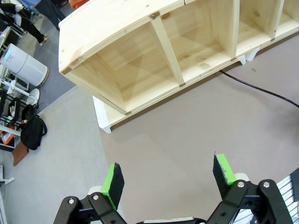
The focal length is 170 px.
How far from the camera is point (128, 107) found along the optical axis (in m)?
0.528

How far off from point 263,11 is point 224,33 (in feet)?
0.620

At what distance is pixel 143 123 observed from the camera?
0.570 m

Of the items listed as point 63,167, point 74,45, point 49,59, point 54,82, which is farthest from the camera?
point 49,59

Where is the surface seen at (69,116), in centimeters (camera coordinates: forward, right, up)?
(183.4, -93.5, -2.8)

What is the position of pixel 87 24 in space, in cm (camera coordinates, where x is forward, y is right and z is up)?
(30.4, -13.0, 18.7)

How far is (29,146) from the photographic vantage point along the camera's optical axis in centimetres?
185.9

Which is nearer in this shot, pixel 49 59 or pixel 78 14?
pixel 78 14

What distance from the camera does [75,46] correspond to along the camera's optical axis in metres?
0.294

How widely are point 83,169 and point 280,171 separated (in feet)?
5.360

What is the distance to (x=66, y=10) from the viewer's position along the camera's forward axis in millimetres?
2774

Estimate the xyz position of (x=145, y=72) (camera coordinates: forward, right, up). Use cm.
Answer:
(55.1, -1.4, 14.1)

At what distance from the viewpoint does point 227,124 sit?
1.554ft

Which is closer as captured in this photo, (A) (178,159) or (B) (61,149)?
(A) (178,159)

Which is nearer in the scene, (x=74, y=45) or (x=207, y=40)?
(x=74, y=45)

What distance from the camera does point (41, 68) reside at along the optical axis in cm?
223.3

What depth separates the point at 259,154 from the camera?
1.346 feet

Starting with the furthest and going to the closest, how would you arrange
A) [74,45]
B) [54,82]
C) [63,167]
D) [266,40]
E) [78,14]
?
1. [54,82]
2. [63,167]
3. [266,40]
4. [78,14]
5. [74,45]

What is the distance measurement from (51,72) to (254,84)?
8.879ft

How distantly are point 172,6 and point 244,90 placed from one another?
0.368 m

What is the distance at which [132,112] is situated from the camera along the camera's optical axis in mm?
531

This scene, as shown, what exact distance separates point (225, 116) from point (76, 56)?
17.11 inches

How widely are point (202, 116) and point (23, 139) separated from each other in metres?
2.387
